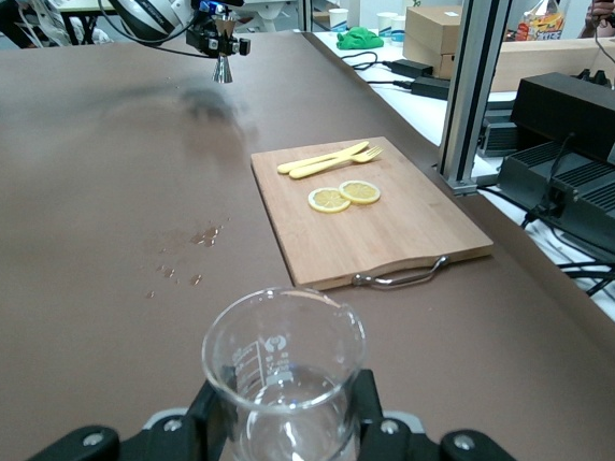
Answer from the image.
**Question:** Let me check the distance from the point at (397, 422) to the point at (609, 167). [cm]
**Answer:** roughly 59.2 centimetres

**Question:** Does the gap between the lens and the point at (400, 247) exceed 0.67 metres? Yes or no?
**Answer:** No.

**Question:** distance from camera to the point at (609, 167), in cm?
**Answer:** Somewhere near 54.5 centimetres.

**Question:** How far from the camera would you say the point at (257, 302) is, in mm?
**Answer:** It's about 160 millimetres away.

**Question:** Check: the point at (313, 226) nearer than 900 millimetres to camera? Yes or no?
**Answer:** Yes.

